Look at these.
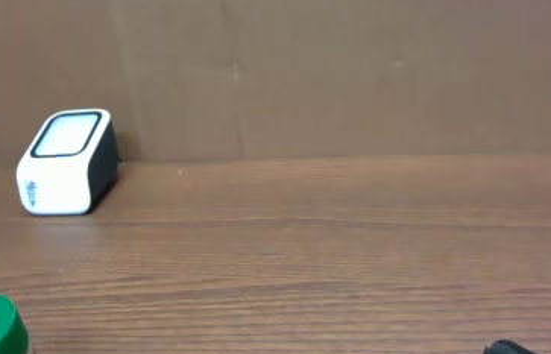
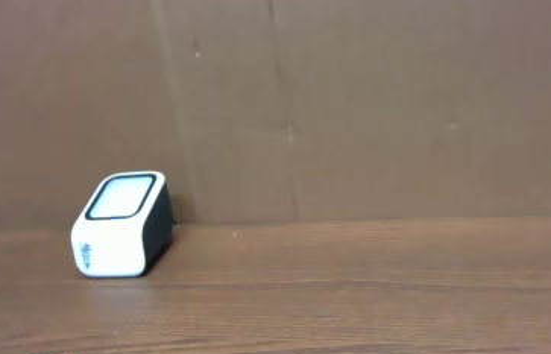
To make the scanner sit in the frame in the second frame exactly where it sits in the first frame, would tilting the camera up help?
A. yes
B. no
B
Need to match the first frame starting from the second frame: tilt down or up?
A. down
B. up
A
